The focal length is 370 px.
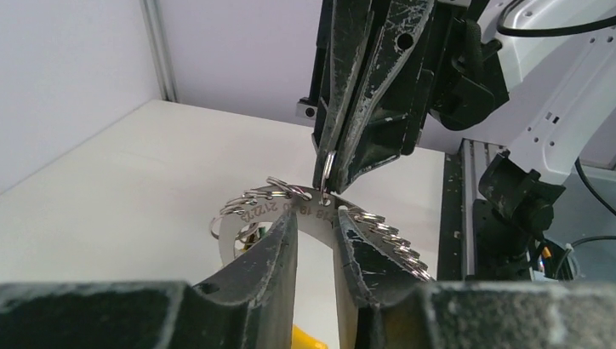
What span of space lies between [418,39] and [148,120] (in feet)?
2.498

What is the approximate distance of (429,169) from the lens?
27.28 inches

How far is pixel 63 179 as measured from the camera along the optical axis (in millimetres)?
650

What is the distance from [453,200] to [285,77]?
1.473 feet

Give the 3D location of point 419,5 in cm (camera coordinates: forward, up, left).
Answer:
(17.3, 8.1, -5.3)

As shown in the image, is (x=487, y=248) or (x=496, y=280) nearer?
(x=496, y=280)

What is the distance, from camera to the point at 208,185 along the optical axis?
644 millimetres

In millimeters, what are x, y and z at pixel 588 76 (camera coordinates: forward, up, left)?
(372, 103, -294)

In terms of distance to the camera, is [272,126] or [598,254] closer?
[598,254]

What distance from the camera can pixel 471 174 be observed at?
0.673 meters

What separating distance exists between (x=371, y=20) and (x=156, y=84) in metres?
0.860

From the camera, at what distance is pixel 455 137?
0.775 metres

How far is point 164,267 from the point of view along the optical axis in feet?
1.635

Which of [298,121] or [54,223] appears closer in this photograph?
[54,223]

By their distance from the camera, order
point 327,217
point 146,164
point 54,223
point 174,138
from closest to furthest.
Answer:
point 327,217 < point 54,223 < point 146,164 < point 174,138

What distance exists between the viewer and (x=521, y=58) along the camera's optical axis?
0.300 meters

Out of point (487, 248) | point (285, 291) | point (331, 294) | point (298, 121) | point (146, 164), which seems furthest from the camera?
point (298, 121)

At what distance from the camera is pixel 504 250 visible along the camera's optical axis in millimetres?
490

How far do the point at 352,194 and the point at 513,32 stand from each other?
379 millimetres

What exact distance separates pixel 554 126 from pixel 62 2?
0.792 m

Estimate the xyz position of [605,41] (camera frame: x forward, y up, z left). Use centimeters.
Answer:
(36.0, 13.5, -30.2)

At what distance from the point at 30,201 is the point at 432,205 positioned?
2.158ft

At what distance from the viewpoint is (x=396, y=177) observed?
670 mm
